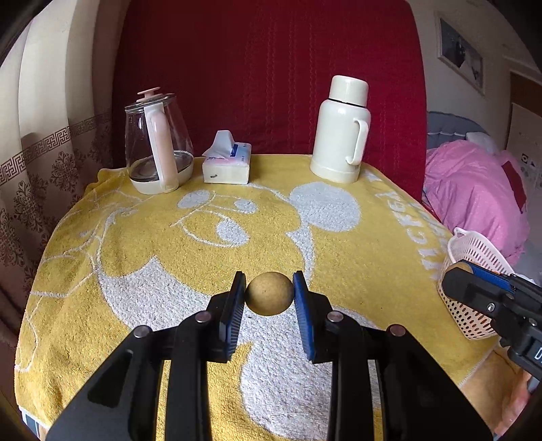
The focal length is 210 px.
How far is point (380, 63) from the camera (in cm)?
75.6
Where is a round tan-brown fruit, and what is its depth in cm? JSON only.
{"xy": [269, 294], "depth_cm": 10.9}
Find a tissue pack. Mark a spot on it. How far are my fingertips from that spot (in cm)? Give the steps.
Where the fingertips would meet: at (268, 278), depth ≈ 13.1 cm
Tissue pack: at (227, 165), depth ≈ 38.7 cm
Forward = object depth - fingertip depth = 38.7 - 13.1 = 25.6 cm
Right of the fingertips ≈ -8.0 cm
Down from the fingertips ≈ -14.8 cm
Total distance = sqrt(forward^2 + right^2 + down^2) = sqrt(25.6^2 + (-8.0)^2 + (-14.8)^2) = 30.6 cm
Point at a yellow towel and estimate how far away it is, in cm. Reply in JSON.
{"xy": [136, 244], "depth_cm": 25.7}
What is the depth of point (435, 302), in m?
0.202
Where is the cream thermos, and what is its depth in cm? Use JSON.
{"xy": [340, 131], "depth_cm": 38.9}
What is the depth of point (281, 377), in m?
0.147
